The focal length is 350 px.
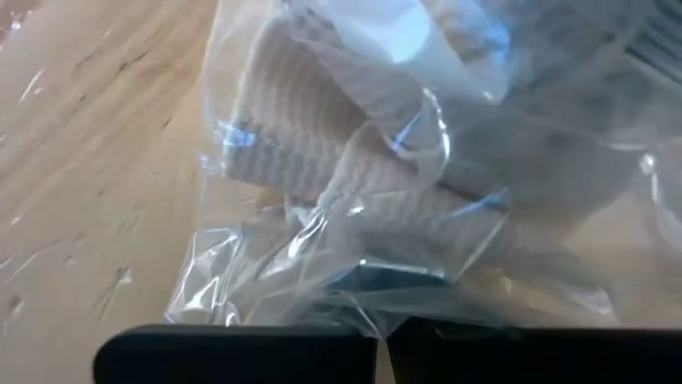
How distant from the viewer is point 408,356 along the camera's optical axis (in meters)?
0.07

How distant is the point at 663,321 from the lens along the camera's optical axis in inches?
4.47

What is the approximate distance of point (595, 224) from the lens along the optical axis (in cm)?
12.4

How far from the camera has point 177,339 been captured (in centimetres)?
3.4

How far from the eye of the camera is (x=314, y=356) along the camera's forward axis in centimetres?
3.5

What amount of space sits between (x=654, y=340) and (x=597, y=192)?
0.367 feet

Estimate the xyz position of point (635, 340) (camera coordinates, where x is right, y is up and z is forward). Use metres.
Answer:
(0.029, -0.014, 0.034)

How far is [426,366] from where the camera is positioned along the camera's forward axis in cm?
6.3

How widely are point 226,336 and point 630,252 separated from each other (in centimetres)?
14.3

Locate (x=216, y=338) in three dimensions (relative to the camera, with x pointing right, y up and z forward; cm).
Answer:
(-1.3, -1.4, 3.4)

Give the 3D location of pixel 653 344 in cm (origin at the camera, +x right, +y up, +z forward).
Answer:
(3.1, -1.5, 3.4)

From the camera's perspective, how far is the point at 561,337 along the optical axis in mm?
34

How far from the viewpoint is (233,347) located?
0.03 meters

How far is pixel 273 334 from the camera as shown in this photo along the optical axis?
3.4 centimetres
